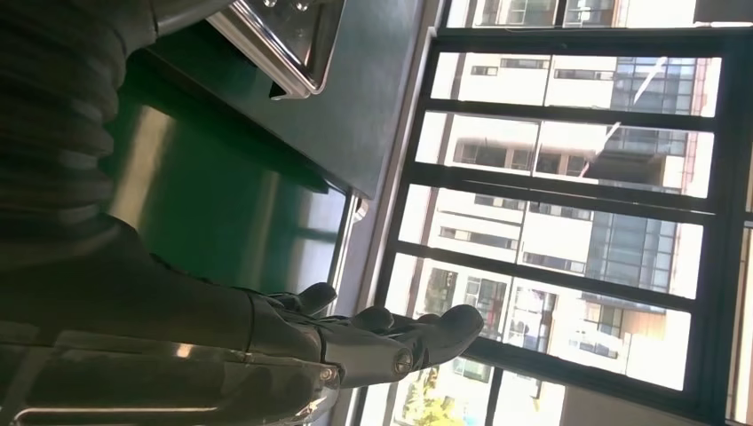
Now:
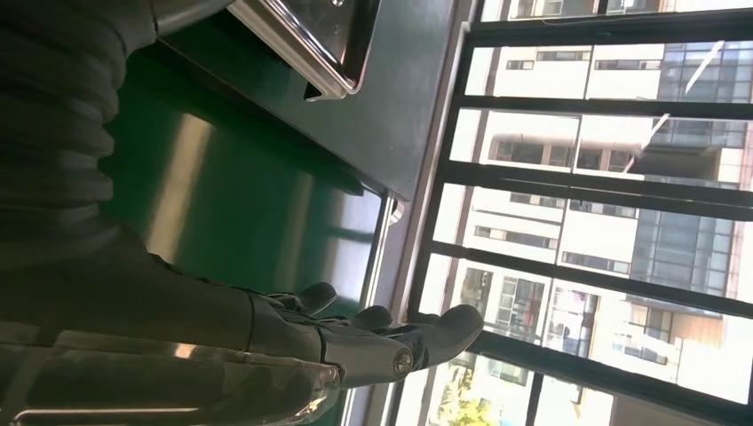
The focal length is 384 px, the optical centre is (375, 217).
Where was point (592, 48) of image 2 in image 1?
[551, 57]
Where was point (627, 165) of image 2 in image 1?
[583, 170]
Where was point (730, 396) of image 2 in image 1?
[670, 384]
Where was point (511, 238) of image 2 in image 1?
[474, 239]
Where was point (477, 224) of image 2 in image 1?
[442, 225]
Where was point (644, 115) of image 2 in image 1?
[598, 123]
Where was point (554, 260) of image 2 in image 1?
[515, 260]
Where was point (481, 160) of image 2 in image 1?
[446, 162]
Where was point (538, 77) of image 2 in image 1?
[501, 83]
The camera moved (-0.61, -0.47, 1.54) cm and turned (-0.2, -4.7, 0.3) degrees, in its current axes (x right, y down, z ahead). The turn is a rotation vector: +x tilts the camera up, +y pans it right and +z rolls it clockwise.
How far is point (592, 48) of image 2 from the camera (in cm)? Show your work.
Same point in image 1: (551, 57)
Lens distortion: small
Without the rotation = (551, 57) rotated by (0.2, 4.7, -0.3) degrees = (590, 48)
Parallax in x = 590 - 592 = -2 px, too small to triangulate
Depth by eye ≈ 226.0 cm
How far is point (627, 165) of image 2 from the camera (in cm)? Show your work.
Same point in image 1: (583, 170)
Lens distortion: small
Without the rotation = (583, 170) rotated by (0.2, 4.7, -0.3) degrees = (626, 165)
Parallax in x = 626 - 627 = -1 px, too small to triangulate
Depth by eye ≈ 210.3 cm
